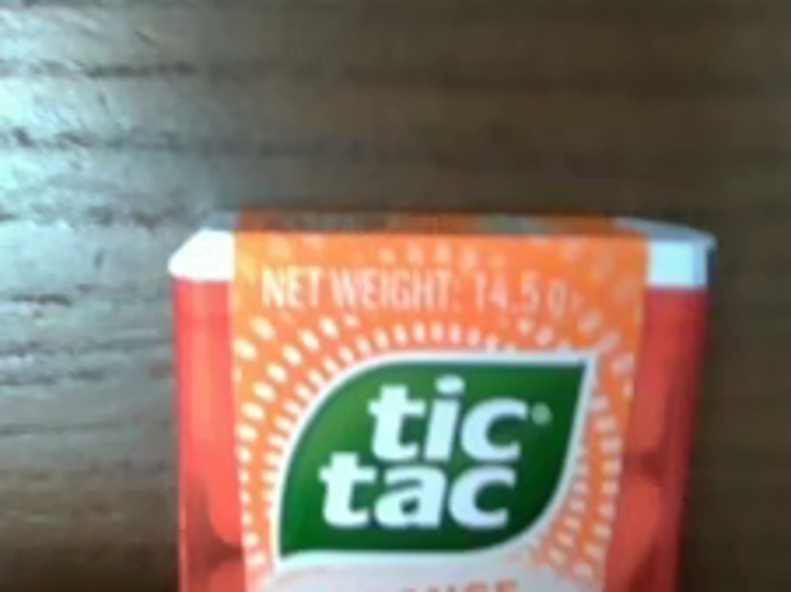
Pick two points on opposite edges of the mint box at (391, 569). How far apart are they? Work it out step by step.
Physical size ≈ 3.6 cm
Endpoints: (180, 569), (677, 569)
Apparent size = 677 − 180 = 497 px
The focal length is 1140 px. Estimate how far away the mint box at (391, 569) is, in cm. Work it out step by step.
Distance from the camera = focal length × physical size / apparent size = 1140 × 3.6 / 497 = 8.3 cm
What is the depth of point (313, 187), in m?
0.09
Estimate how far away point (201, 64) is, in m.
0.09
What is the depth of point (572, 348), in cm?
7.7
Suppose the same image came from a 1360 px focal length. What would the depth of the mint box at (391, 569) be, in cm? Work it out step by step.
Distance from the camera = focal length × physical size / apparent size = 1360 × 3.6 / 497 = 9.9 cm
